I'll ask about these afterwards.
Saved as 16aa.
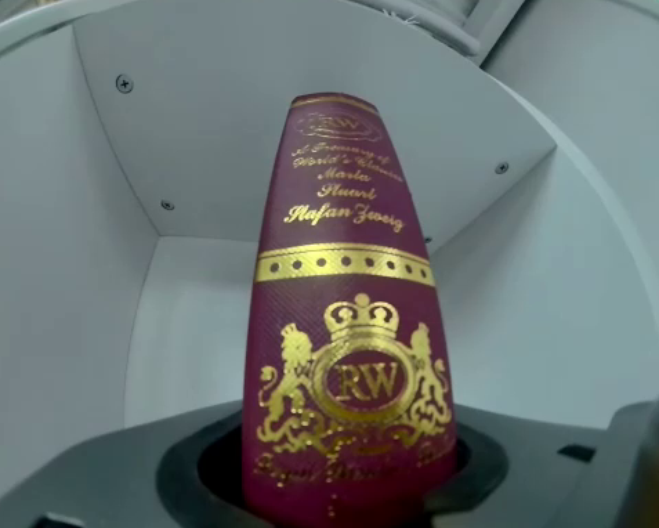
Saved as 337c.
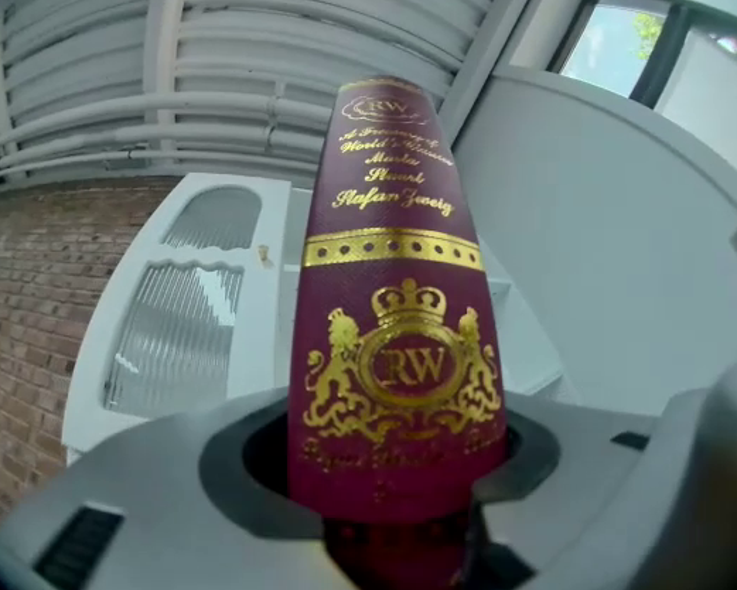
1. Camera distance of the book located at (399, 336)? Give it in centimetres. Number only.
5.3
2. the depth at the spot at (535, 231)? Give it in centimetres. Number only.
77.0
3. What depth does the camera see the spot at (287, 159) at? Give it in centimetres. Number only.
100.6
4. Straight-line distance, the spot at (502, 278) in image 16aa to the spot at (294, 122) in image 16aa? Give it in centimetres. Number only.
23.6
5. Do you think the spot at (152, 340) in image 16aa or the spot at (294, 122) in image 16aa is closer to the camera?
spot at (294, 122) in image 16aa
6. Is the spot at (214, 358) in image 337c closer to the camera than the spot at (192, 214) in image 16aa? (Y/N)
N
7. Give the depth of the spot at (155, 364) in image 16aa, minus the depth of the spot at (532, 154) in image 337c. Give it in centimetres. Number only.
-56.9
